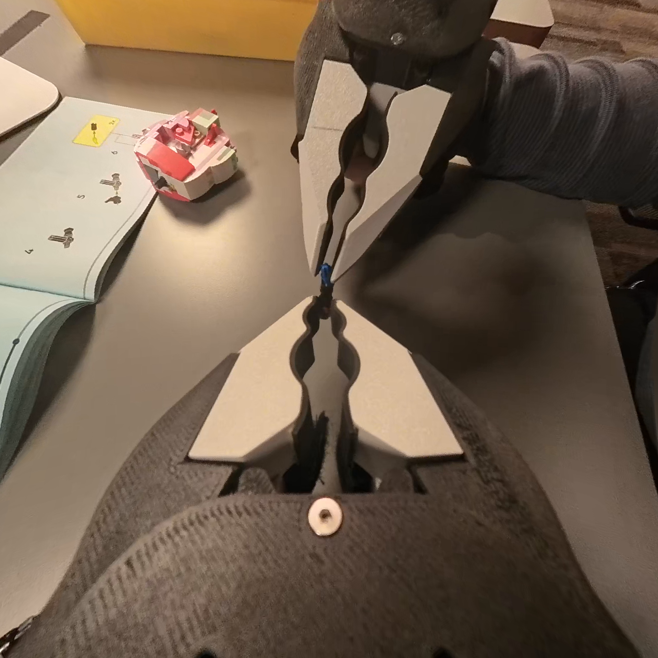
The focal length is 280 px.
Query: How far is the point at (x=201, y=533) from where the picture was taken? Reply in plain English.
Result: Its depth is about 4.8 centimeters.
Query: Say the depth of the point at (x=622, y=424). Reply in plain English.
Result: 17.5 centimeters from the camera.
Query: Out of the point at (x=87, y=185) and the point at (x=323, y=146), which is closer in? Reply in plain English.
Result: The point at (x=323, y=146) sits closer.
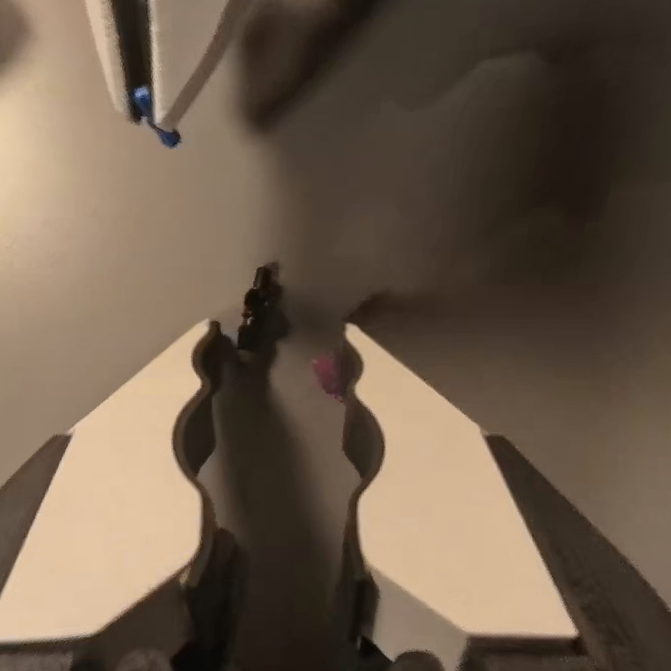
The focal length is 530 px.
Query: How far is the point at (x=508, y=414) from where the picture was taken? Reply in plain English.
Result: Its depth is about 16.1 centimeters.
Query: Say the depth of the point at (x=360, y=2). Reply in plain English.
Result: 19.6 centimeters from the camera.
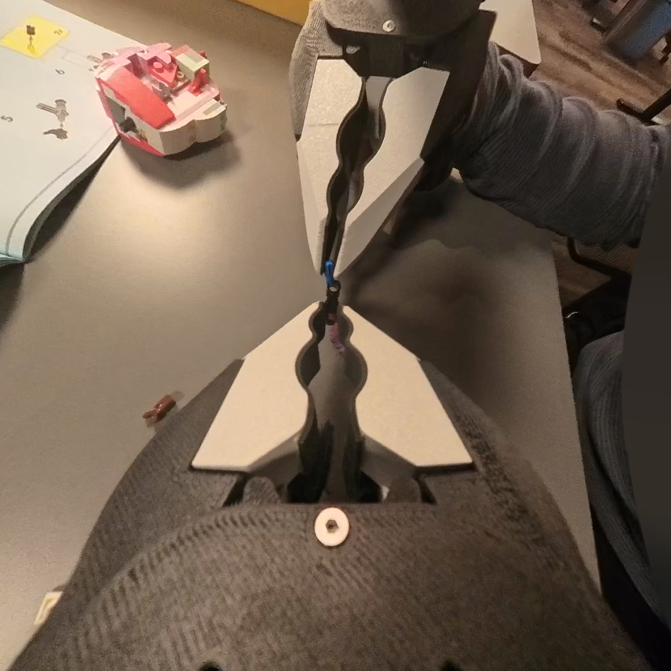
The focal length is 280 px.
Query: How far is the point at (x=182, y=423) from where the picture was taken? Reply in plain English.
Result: Its depth is about 7.3 centimeters.
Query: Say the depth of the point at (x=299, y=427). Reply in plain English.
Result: 7.2 centimeters from the camera.
